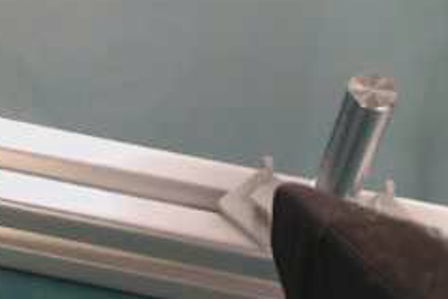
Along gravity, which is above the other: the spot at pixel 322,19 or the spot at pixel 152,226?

spot at pixel 152,226

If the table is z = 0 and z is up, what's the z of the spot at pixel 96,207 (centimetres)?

2.7

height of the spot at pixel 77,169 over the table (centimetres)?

2.2

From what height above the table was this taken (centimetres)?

28.2

